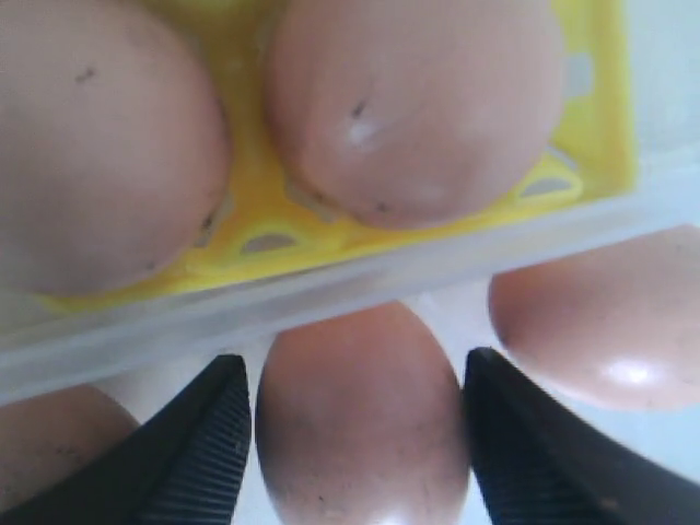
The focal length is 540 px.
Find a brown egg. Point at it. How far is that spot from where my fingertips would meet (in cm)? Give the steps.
Where the fingertips would meet: pixel (355, 392), depth: about 12.0 cm
Brown egg: pixel (363, 436), depth: about 9.3 cm
Ahead = object depth - fingertip depth = 9.3 - 12.0 = -2.7 cm
Right of the fingertips: about 0.1 cm
Down from the fingertips: about 0.0 cm
Total distance = sqrt(ahead^2 + right^2 + down^2) = sqrt((-2.7)^2 + 0.1^2 + 0.0^2) = 2.7 cm
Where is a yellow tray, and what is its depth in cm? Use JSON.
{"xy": [266, 235], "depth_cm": 8.9}
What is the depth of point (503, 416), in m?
0.093
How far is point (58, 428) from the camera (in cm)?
8.6
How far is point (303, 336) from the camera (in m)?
0.102
